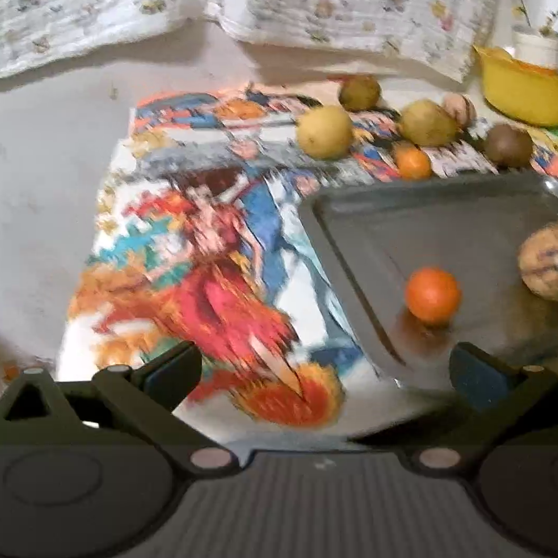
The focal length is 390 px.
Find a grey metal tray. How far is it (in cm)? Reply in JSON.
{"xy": [466, 226], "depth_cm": 31.4}
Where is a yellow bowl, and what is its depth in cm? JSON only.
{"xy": [530, 96], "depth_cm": 51.8}
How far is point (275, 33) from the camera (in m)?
0.460
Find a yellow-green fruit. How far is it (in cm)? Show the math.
Position in the image: (326, 129)
Edges: (296, 132), (353, 132)
Size in pixels = 353 - 296 = 57 px
Physical size: about 5.6 cm
Depth = focal length * physical size / size in pixels = 390 * 5.6 / 57 = 38.3 cm
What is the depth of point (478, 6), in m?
0.528
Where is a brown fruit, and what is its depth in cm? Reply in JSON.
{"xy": [509, 146], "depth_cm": 39.9}
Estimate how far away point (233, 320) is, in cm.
22.2
